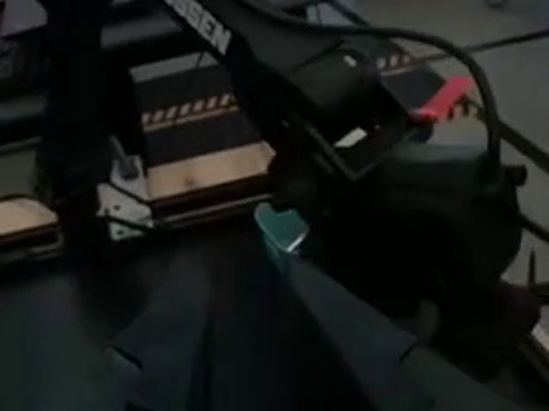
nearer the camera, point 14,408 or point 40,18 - Point 14,408.
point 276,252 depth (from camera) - 27 in.
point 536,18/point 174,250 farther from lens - Point 536,18.
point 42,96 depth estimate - 40 in.
